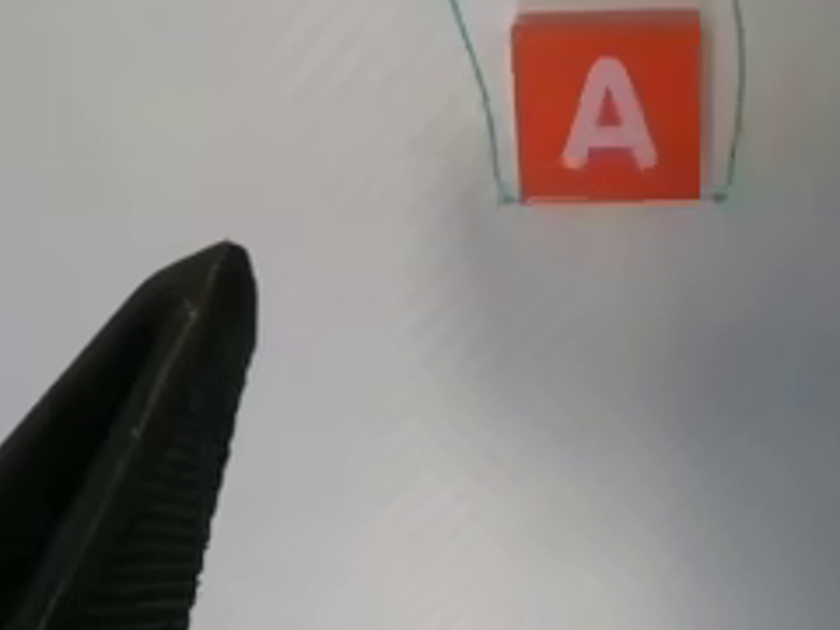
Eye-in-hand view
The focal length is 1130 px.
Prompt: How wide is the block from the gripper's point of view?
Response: roughly 30 millimetres

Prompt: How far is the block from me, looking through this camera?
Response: I'd estimate 179 millimetres.

